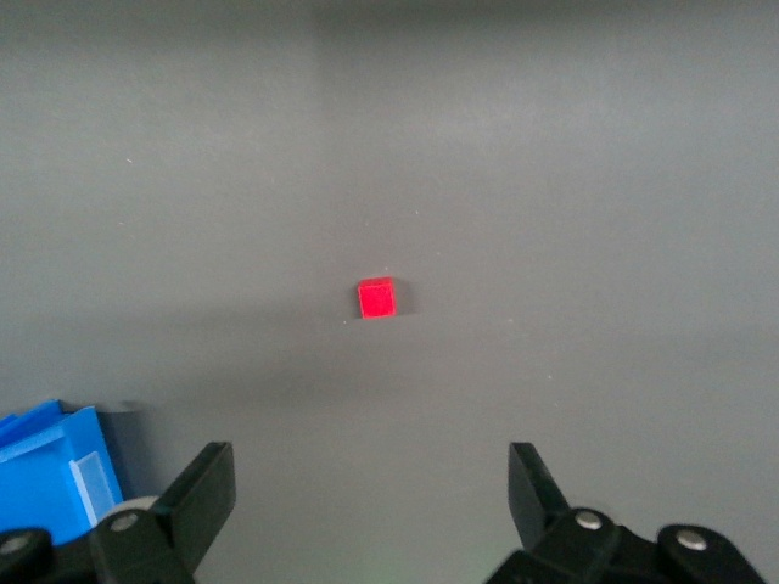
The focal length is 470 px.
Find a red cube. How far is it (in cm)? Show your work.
Location: (377, 291)
Endpoints: (374, 279), (379, 317)
Size in the image = sqrt((379 - 374)^2 + (317 - 279)^2) = 38 px
True size ≈ 4.1 cm
Distance from the camera = focal length * true size / size in the image = 470 * 4.1 / 38 = 50.7 cm
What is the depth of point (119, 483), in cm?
60.0
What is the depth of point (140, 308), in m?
0.547
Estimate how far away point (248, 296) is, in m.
0.541
